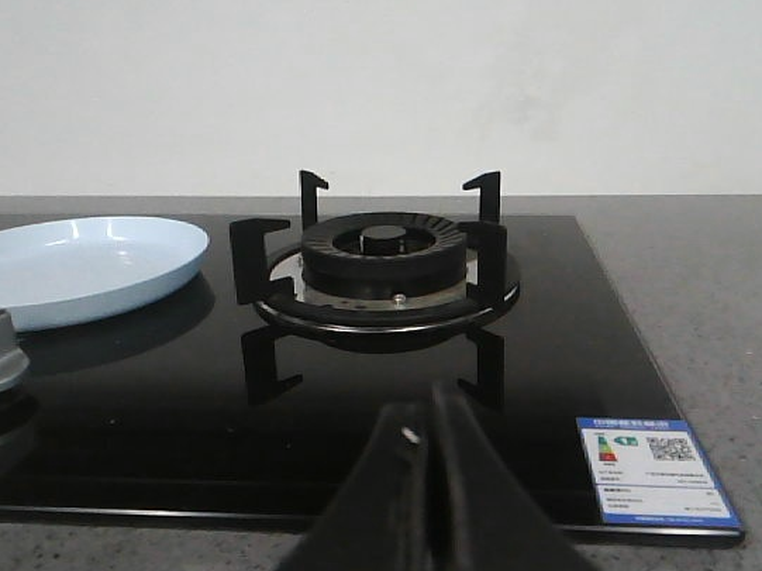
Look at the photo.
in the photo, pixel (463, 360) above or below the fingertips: above
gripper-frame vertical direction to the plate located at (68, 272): down
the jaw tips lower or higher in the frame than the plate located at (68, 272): lower
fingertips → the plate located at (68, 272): 44.8 cm
